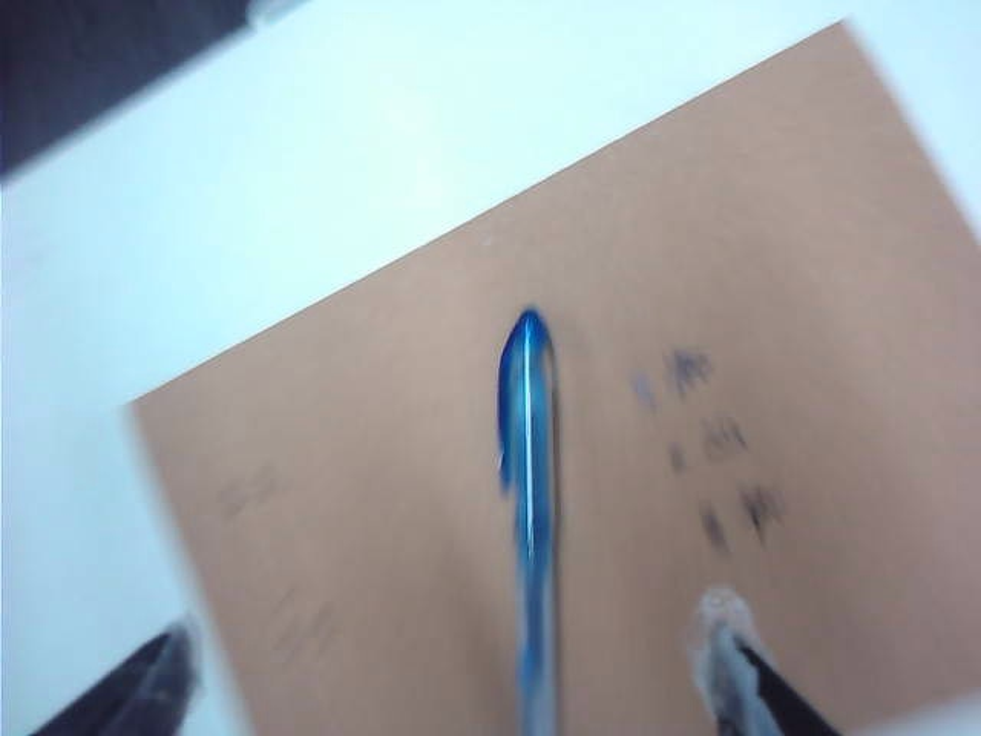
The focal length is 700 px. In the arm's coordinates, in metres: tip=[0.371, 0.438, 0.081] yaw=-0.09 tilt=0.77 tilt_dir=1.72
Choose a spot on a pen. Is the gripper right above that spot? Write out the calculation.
Pen: at (528, 505)
Spot straight below the gripper: (553, 570)
Offset right in the image ≈ -0.007 m
Offset up in the image ≈ 0.017 m
Image right, in the arm's axes = (cos(yaw), sin(yaw)) = (cos(-0.09), sin(-0.09)) = (0.996, -0.090)
Image up, in the arm's axes = (-sin(yaw), cos(yaw)) = (0.090, 0.996)
Move = offset right × image right + offset up × image up = -0.007 × (0.996, -0.090) + 0.017 × (0.090, 0.996) = (-0.005, 0.018) m
New position = tip + move = (0.371, 0.438) + (-0.005, 0.018) = (0.366, 0.456) m
Length of the move = √((-0.005)² + 0.018²) = 0.019 m
Lined up (within 0.02 m)? 0.019 < 0.02, so yes
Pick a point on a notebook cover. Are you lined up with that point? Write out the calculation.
Notebook cover: at (353, 460)
Spot straight below the gripper: (553, 570)
Offset right in the image ≈ -0.066 m
Offset up in the image ≈ 0.030 m
Image right, in the arm's axes = (cos(yaw), sin(yaw)) = (cos(-0.09), sin(-0.09)) = (0.996, -0.090)
Image up, in the arm's axes = (-sin(yaw), cos(yaw)) = (0.090, 0.996)
Move = offset right × image right + offset up × image up = -0.066 × (0.996, -0.090) + 0.030 × (0.090, 0.996) = (-0.063, 0.036) m
New position = tip + move = (0.371, 0.438) + (-0.063, 0.036) = (0.308, 0.474) m
Length of the move = √((-0.063)² + 0.036²) = 0.073 m
Lined up (within 0.02 m)? 0.073 ≥ 0.02, so no
